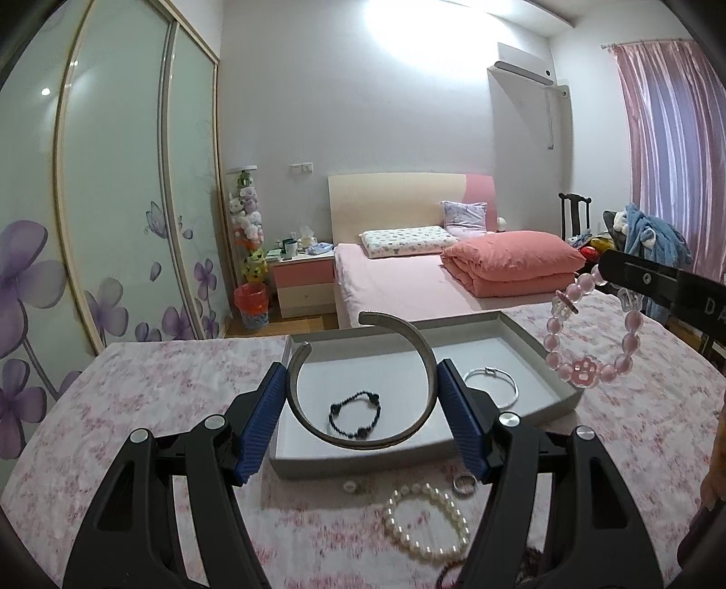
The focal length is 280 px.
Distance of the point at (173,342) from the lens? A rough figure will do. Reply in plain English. Close to 0.42 m.
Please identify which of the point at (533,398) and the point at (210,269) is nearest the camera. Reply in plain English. Closer: the point at (533,398)
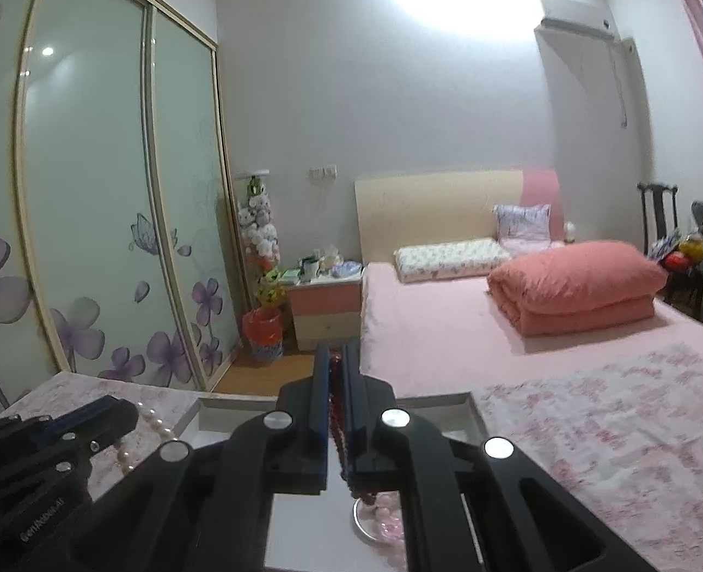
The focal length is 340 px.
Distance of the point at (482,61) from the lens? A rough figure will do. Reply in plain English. Close to 1.84 m.
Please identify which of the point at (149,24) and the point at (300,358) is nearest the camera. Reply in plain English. Closer: the point at (149,24)
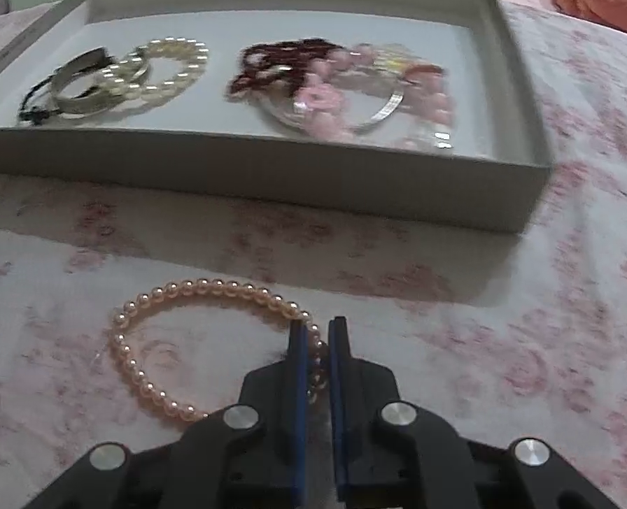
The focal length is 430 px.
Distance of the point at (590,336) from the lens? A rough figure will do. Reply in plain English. Close to 0.12 m.
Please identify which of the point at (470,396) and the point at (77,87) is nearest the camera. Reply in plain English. Closer: the point at (470,396)
